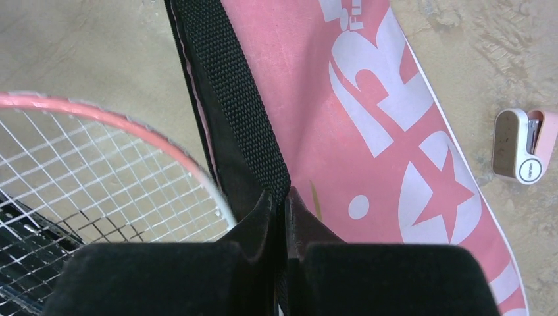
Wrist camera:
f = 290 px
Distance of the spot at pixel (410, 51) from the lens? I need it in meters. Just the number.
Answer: 0.248
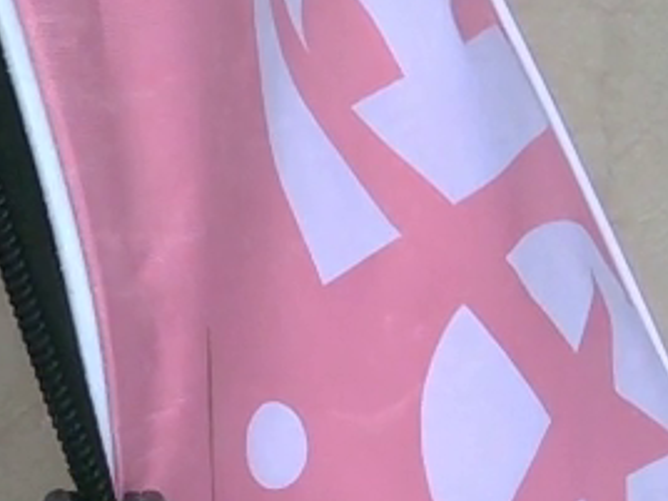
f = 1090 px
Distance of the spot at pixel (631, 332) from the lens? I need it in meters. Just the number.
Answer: 0.313
